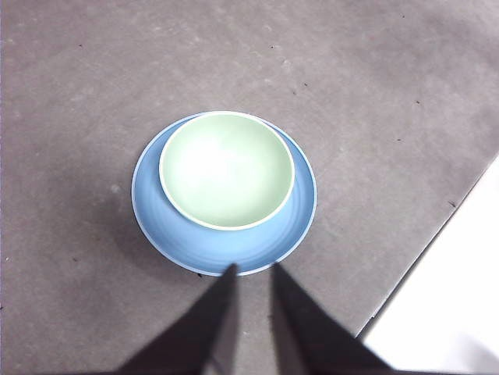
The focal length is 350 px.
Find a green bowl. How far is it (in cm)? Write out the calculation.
Pixel: (228, 167)
Endpoints: (159, 170), (294, 170)
Span in the image = 294 - 159 = 135 px
True span: about 14.5 cm
Depth = focal length * true span / span in the image = 350 * 14.5 / 135 = 37.6 cm
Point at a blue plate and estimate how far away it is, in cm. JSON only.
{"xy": [205, 250], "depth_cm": 36.7}
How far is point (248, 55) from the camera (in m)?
0.52
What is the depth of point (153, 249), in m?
0.37
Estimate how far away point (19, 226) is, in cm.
36.4
